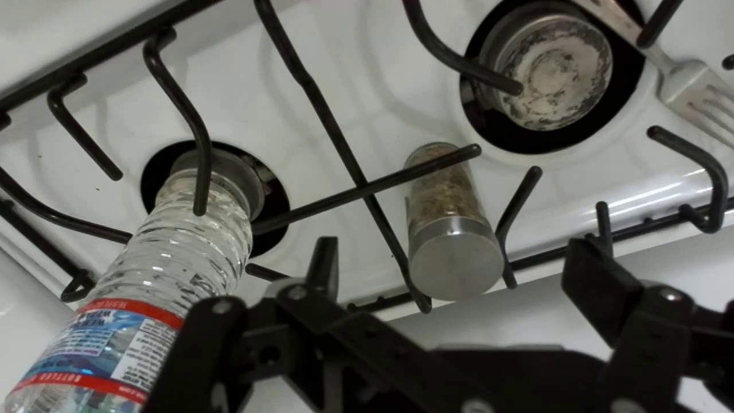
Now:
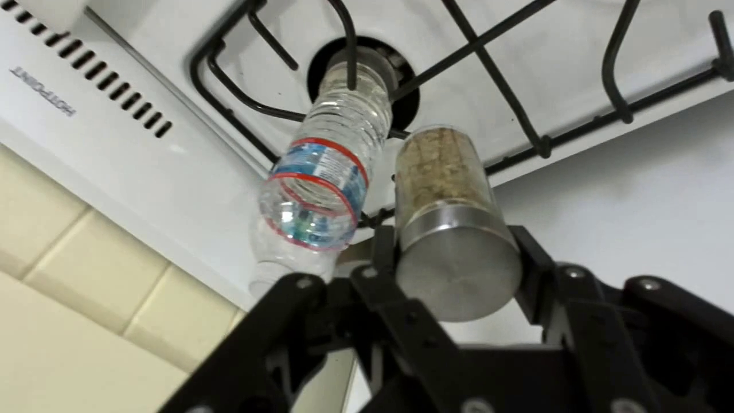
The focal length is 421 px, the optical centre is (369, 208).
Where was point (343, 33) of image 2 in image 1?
[193, 138]
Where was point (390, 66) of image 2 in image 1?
[256, 179]
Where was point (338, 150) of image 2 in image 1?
[166, 320]
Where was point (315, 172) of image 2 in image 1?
[119, 368]
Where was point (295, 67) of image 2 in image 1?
[117, 177]
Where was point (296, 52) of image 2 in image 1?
[127, 150]
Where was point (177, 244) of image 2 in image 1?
out of view
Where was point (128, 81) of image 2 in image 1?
out of view
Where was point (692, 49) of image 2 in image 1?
[566, 214]
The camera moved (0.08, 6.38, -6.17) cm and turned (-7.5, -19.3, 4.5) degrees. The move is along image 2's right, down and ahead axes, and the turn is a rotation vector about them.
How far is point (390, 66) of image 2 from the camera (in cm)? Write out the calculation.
In image 1: (256, 179)
Lens distortion: small
Without the rotation = (256, 179) rotated by (7.5, 19.3, -4.5) degrees = (396, 128)
Disparity in y = 128 − 66 = 62 px
Pixels from centre = 128 − 208 = -80 px
Depth = (focal length × move down − pixels from centre × move ahead) / disparity = (421 × 6.38 − (-80) × (-6.17)) / 62 = (2685.98 − 493.6) / 62 = 2192.38 / 62 = 35.4 cm
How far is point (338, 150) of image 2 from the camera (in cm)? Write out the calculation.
In image 1: (166, 320)
Lens distortion: small
Without the rotation = (166, 320) rotated by (7.5, 19.3, -4.5) degrees = (330, 263)
Disparity in y = 263 − 150 = 113 px
Pixels from centre = 263 − 208 = 55 px
Depth = (focal length × move down − pixels from centre × move ahead) / disparity = (421 × 6.38 − 55 × (-6.17)) / 113 = (2685.98 − (-339.35)) / 113 = 3025.33 / 113 = 26.8 cm
